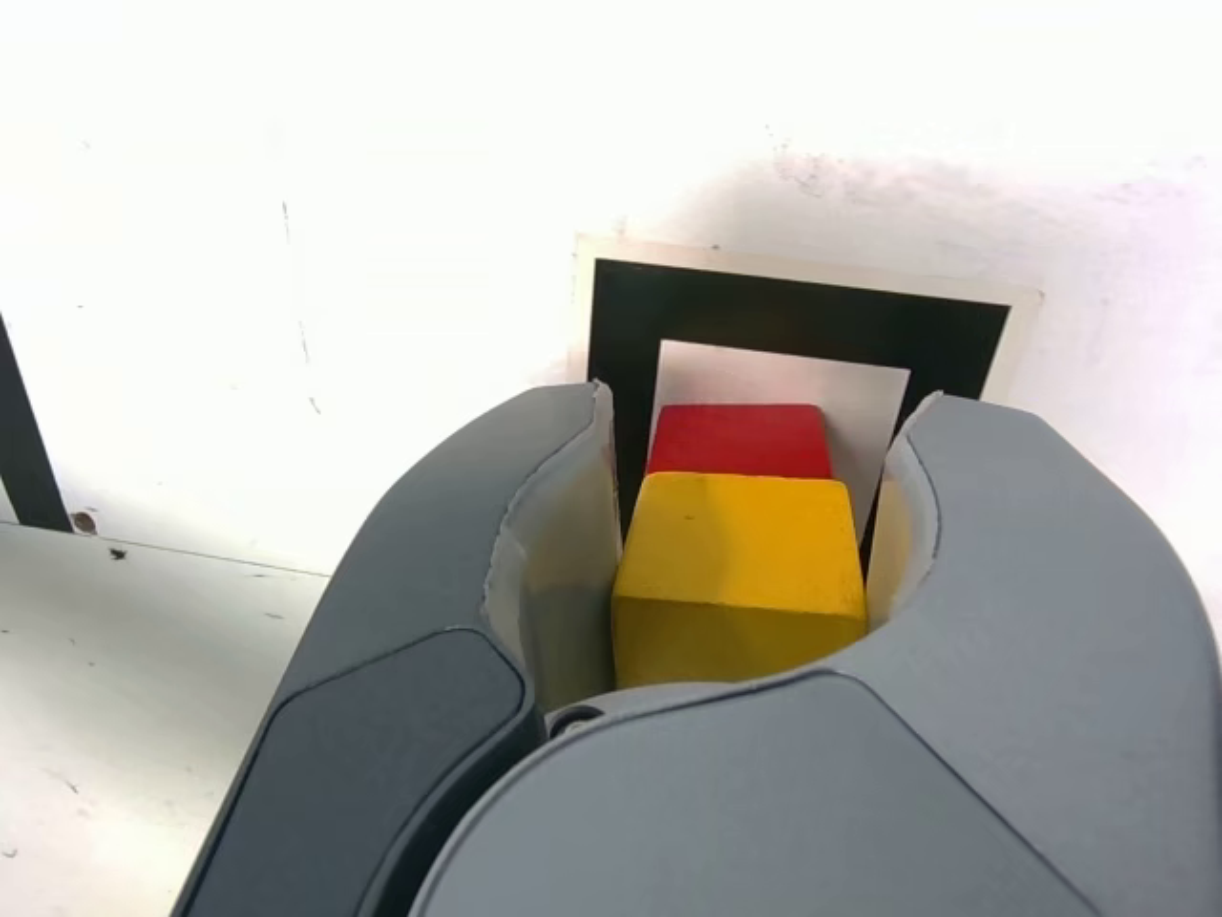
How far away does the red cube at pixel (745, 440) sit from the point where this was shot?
0.172 m
